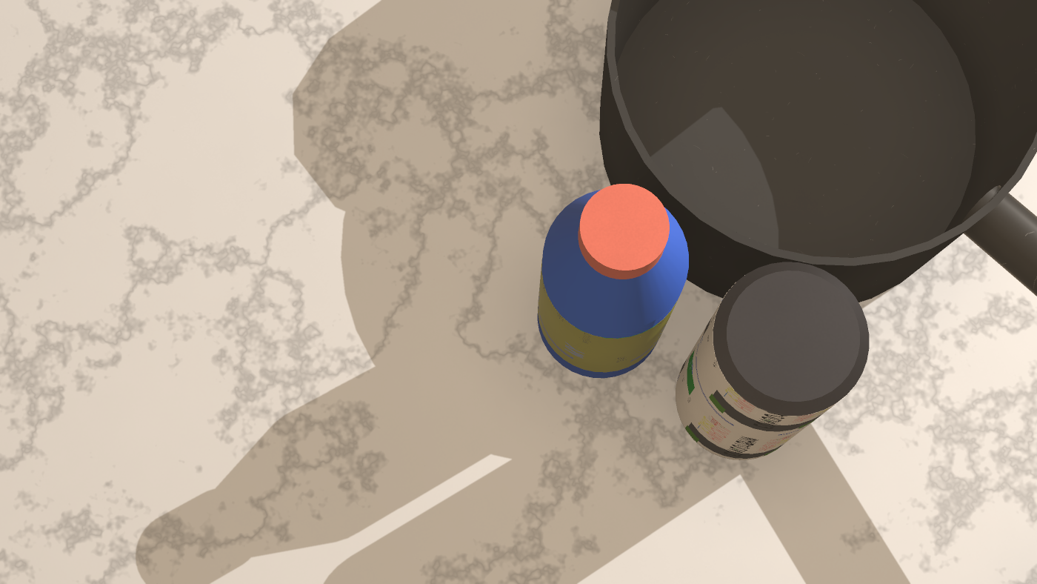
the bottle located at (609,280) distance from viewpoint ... 56.0 centimeters
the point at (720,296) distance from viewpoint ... 68.8 centimeters
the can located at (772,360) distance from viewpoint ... 54.7 centimeters
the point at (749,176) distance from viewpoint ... 69.6 centimeters
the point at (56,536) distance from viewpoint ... 66.5 centimeters
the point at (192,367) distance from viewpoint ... 68.1 centimeters
